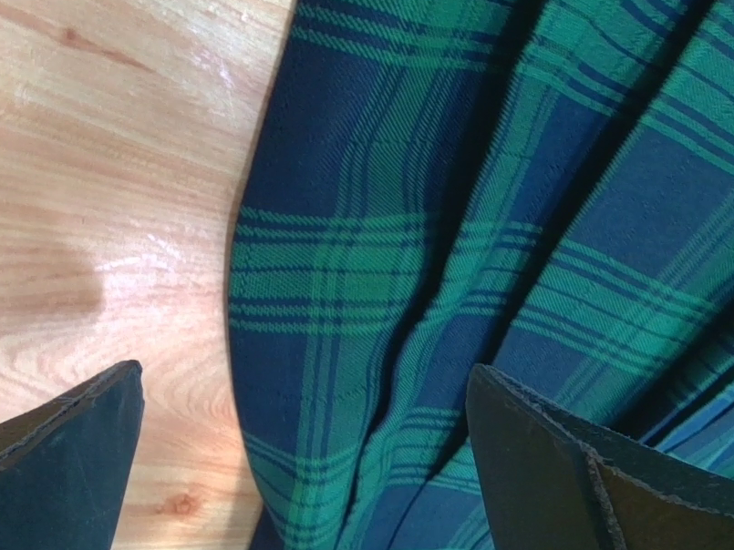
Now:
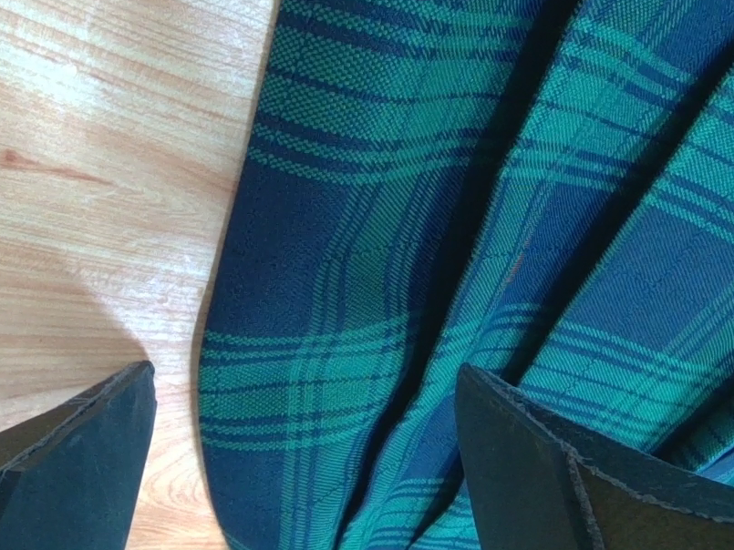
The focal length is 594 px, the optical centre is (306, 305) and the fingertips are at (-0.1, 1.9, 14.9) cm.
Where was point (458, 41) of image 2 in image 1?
out of view
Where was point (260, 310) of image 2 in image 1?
[292, 185]
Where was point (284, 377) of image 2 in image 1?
[309, 261]
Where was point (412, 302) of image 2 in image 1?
[428, 203]
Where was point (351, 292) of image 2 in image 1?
[374, 181]
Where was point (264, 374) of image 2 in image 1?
[291, 256]
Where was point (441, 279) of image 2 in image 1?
[458, 175]
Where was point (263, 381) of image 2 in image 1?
[290, 263]
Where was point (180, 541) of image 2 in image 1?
[195, 458]
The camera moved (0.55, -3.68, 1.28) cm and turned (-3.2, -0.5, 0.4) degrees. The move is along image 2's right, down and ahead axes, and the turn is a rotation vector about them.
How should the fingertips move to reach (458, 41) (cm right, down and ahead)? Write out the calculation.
Match in image 1: out of view, so can't triangulate
Depth by eye ≈ 13.0 cm
Right of the camera = (x − centre x) × depth ÷ focal length = (458 − 306) × 13.0 ÷ 594 = 3.3 cm
Down from the camera = (y − centre y) × depth ÷ focal length = (41 − 305) × 13.0 ÷ 594 = -5.8 cm
From the fingertips = (right, down, depth) − fingertips = (3.3, -5.8, 13.0) − (-0.1, 1.9, 14.9) = (3.4, -7.7, -1.9) cm
If I closed now, would that point be between the fingertips? no
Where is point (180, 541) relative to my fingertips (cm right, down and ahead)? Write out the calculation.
Match in image 1: (195, 458)
Lens distortion: small
Corrected for the turn = (195, 458) rotated by (3.2, 0.5, -0.4) degrees = (203, 424)
Disparity in y = 424 − 541 = -117 px
Pixels from centre = 424 − 305 = 119 px
Depth = (focal length × move down − pixels from centre × move ahead) ÷ disparity = (594 × (-3.68) − 119 × 1.28) ÷ (-117) = (-2185.92 − 152.32) ÷ (-117) = -2338.24 ÷ (-117) = 20.0 cm
Right of the camera = (x − centre x) × depth ÷ focal length = (180 − 306) × 20.0 ÷ 594 = -4.2 cm
Down from the camera = (y − centre y) × depth ÷ focal length = (541 − 305) × 20.0 ÷ 594 = 7.9 cm
From the fingertips = (right, down, depth) − fingertips = (-4.2, 7.9, 20.0) − (-0.1, 1.9, 14.9) = (-4.1, 6.0, 5.1) cm
If I closed now, would that point be between the fingertips? no
